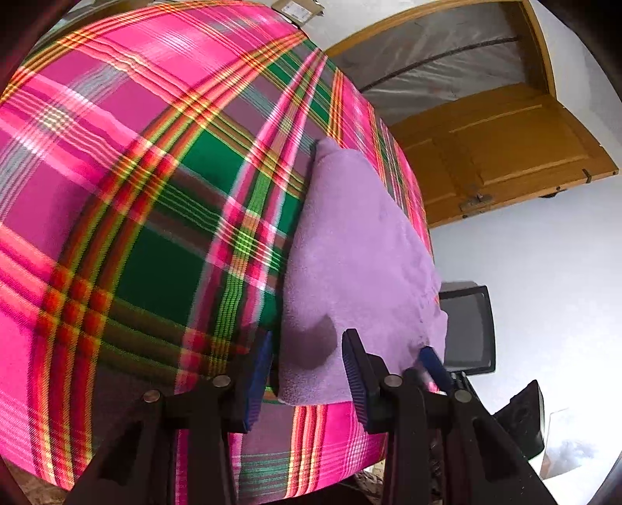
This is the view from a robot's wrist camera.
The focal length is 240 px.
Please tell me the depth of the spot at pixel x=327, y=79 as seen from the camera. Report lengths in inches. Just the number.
13.3
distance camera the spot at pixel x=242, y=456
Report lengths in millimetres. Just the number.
95
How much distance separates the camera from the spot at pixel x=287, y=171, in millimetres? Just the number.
180
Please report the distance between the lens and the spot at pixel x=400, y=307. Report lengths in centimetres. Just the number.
22.4
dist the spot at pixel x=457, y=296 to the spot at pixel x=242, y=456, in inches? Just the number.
46.7
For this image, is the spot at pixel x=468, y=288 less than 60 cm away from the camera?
No
